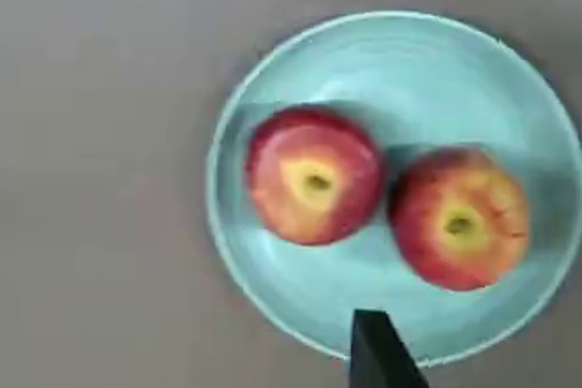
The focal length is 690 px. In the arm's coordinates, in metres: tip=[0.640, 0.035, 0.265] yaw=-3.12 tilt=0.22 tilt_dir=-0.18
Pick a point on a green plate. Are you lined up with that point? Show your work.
Green plate: at (425, 80)
Going straight down, the gripper lands at: (264, 168)
Error right in the picture ~ 0.081 m
Error up in the picture ~ 0.040 m
Picture right, in the arm's axes = (cos(yaw), sin(yaw)) = (cos(-3.12), sin(-3.12)) = (-1.000, -0.022)
Picture up, in the arm's axes = (-sin(yaw), cos(yaw)) = (0.022, -1.000)
Move = error right * picture right + error up * picture up = 0.081 * (-1.000, -0.022) + 0.040 * (0.022, -1.000) = (-0.080, -0.042) m
New position = tip + move = (0.640, 0.035) + (-0.080, -0.042) = (0.560, -0.007) m
Length of the move = sqrt((-0.080)**2 + (-0.042)**2) = 0.090 m
Lined up (within 0.02 m)? 0.090 >= 0.02, so no
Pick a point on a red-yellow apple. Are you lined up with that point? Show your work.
Red-yellow apple: at (457, 207)
Going straight down, the gripper lands at: (264, 168)
Error right in the picture ~ 0.092 m
Error up in the picture ~ -0.017 m
Picture right, in the arm's axes = (cos(yaw), sin(yaw)) = (cos(-3.12), sin(-3.12)) = (-1.000, -0.022)
Picture up, in the arm's axes = (-sin(yaw), cos(yaw)) = (0.022, -1.000)
Move = error right * picture right + error up * picture up = 0.092 * (-1.000, -0.022) + (-0.017) * (0.022, -1.000) = (-0.092, 0.015) m
New position = tip + move = (0.640, 0.035) + (-0.092, 0.015) = (0.548, 0.050) m
Length of the move = sqrt((-0.092)**2 + 0.015**2) = 0.093 m
Lined up (within 0.02 m)? 0.093 >= 0.02, so no
